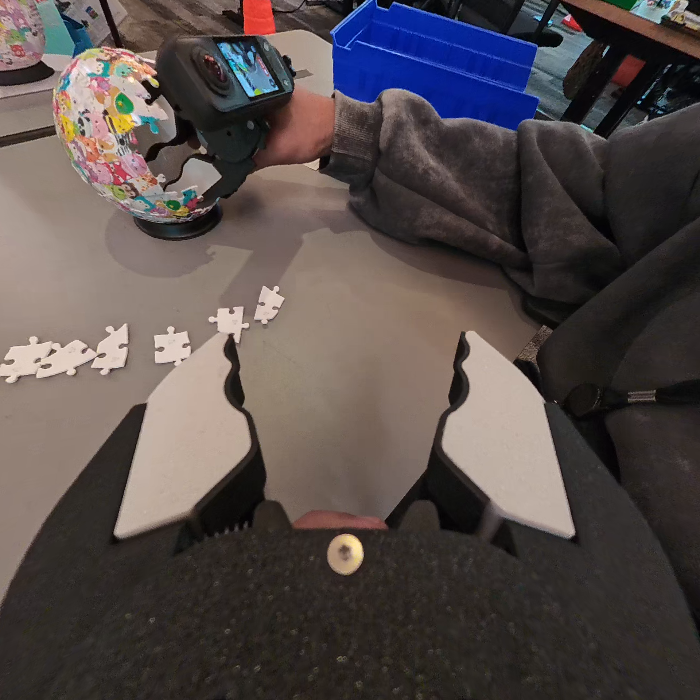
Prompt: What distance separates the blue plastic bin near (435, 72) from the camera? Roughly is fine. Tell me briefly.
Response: The estimated depth of the blue plastic bin near (435, 72) from the camera is 38cm.

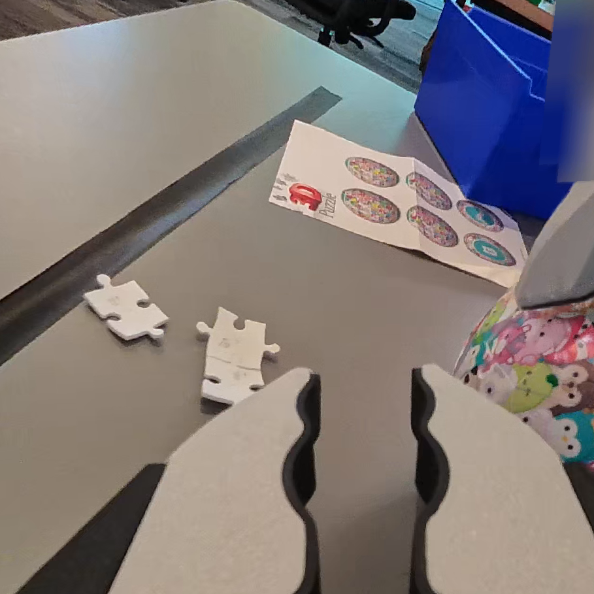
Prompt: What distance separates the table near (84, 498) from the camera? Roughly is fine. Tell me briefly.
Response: The estimated depth of the table near (84, 498) from the camera is 18cm.

